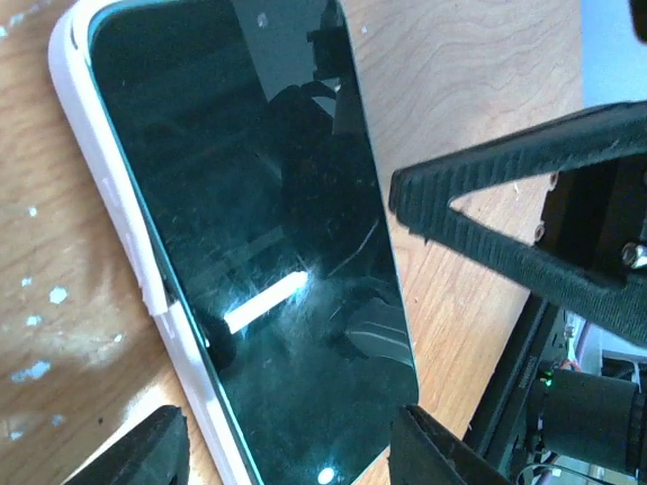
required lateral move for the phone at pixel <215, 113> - Left
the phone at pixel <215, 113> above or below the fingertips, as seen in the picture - Above
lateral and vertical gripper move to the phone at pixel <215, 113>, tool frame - 2 centimeters left and 6 centimeters up
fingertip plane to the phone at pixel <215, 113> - 3 centimeters
